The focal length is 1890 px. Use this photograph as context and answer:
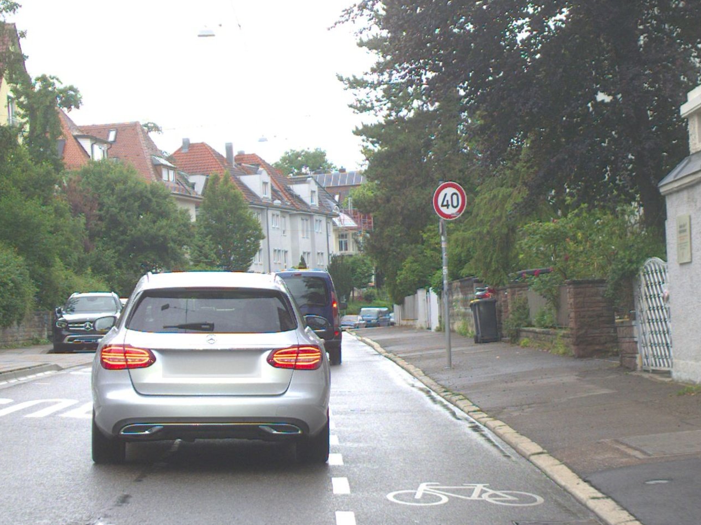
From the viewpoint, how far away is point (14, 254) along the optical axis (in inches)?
2175

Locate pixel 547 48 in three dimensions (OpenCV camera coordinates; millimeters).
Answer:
(2398, -2600, 23109)

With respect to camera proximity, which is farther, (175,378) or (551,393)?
(551,393)

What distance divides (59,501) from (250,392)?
1.84 metres

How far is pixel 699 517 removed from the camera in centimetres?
1047

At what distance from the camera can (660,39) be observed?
22.7 metres

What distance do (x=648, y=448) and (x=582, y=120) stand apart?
391 inches

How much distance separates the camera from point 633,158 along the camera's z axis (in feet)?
75.0

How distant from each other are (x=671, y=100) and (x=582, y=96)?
155 centimetres

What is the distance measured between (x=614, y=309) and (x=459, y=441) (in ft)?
43.1

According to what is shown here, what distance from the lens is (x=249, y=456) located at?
1504cm

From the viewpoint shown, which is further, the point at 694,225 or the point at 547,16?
the point at 547,16

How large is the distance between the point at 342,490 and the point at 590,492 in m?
1.64

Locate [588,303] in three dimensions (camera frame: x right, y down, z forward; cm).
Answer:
(369, 63, 2942)

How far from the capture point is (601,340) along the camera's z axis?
29.1 meters

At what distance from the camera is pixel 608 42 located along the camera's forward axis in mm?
24158

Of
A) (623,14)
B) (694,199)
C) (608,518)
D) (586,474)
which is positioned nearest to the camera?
(608,518)

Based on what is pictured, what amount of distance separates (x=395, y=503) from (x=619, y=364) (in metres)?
13.8

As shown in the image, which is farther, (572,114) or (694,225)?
(572,114)

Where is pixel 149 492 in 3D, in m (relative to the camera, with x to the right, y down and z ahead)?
(-1.30, 1.48, 12.23)

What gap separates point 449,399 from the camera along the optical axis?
22.9 meters

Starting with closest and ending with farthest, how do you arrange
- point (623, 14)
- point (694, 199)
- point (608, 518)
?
1. point (608, 518)
2. point (694, 199)
3. point (623, 14)

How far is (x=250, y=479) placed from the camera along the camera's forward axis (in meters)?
13.2
